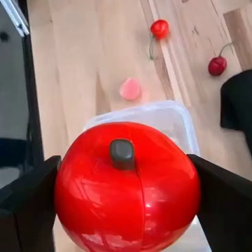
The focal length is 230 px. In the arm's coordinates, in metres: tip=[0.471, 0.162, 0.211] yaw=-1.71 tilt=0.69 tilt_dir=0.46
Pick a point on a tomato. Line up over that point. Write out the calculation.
Tomato: pixel (127, 185)
Where the gripper would land: (126, 165)
Error right in the picture ≈ 0.011 m
Error up in the picture ≈ -0.008 m
Picture right, in the arm's axes = (cos(yaw), sin(yaw)) = (cos(-1.71), sin(-1.71)) = (-0.139, -0.990)
Picture up, in the arm's axes = (-sin(yaw), cos(yaw)) = (0.990, -0.139)
Move = error right × picture right + error up × picture up = 0.011 × (-0.139, -0.990) + (-0.008) × (0.990, -0.139) = (-0.009, -0.010) m
Goal = tip + move = (0.471, 0.162) + (-0.009, -0.010) = (0.462, 0.152) m
Length of the move = √((-0.009)² + (-0.010)²) = 0.013 m
Lined up to begin with (within 0.02 m)? 0.013 < 0.02, so yes
